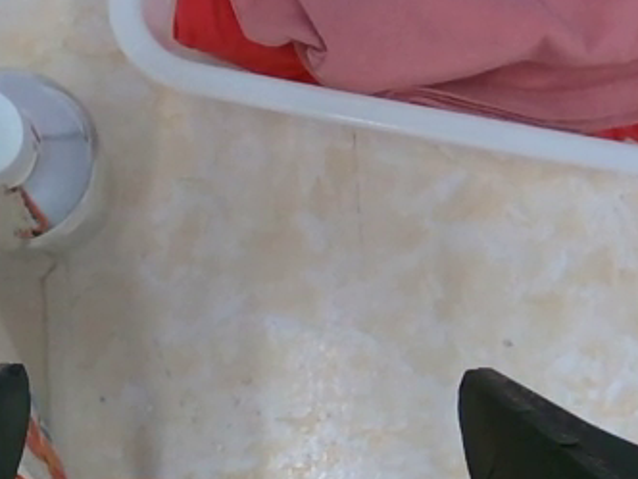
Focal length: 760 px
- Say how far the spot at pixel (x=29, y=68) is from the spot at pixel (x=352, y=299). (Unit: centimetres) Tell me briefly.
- Close to 22.0 centimetres.
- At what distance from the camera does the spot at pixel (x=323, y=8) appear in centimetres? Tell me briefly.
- 33.1 centimetres or so.
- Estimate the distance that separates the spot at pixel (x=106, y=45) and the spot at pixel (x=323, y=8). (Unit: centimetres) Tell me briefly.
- Approximately 14.5 centimetres.
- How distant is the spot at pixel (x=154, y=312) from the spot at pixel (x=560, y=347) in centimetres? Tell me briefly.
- Roughly 24.1 centimetres.
